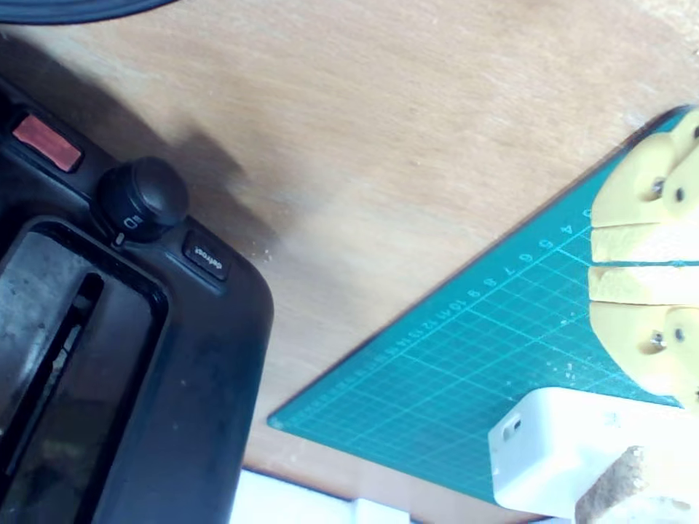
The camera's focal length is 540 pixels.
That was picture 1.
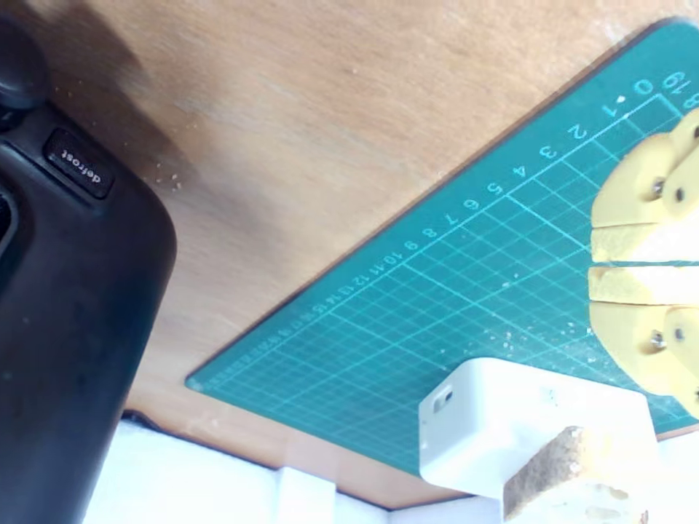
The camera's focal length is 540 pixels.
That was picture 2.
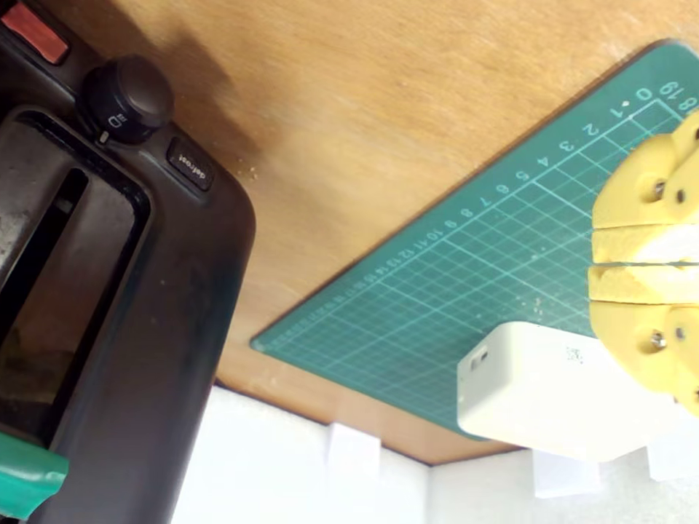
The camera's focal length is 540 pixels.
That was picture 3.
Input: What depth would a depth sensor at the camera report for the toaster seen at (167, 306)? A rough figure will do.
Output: 247 millimetres
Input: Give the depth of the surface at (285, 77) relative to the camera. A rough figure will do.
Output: 291 millimetres
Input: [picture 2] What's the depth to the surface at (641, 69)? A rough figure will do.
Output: 218 millimetres
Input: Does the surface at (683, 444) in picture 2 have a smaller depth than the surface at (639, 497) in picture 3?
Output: Yes
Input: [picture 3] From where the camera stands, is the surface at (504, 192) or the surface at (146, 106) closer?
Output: The surface at (146, 106)
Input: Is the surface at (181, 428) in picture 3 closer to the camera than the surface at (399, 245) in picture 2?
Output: Yes
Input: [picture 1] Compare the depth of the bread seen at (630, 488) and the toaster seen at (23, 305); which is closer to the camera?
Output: The toaster
